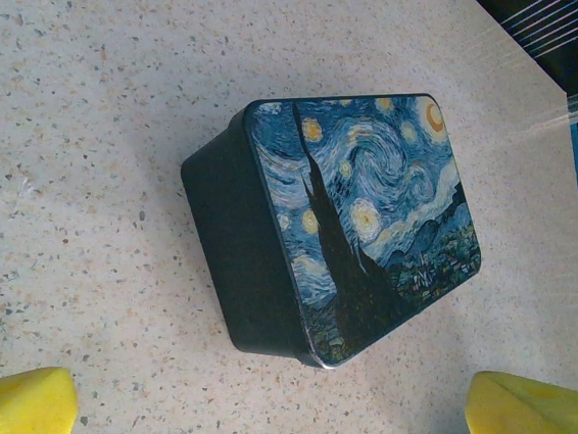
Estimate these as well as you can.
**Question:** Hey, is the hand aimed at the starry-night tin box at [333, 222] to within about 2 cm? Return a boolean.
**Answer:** false

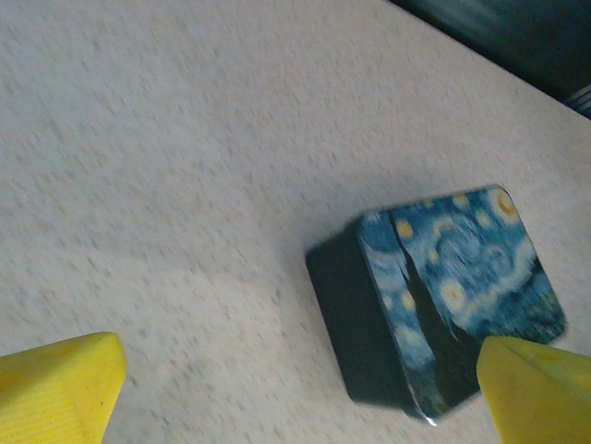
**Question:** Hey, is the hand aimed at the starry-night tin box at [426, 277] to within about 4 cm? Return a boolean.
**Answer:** false

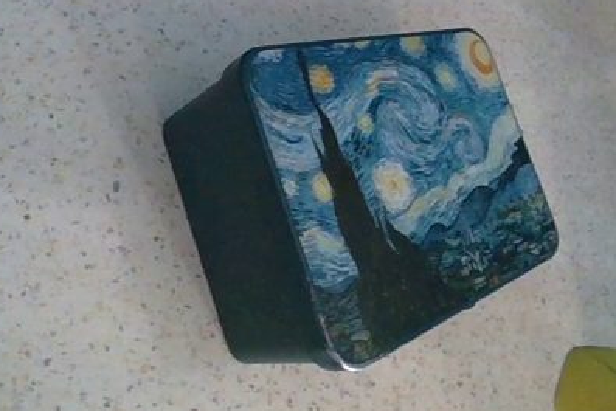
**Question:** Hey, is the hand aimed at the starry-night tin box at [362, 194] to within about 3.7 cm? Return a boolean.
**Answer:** false

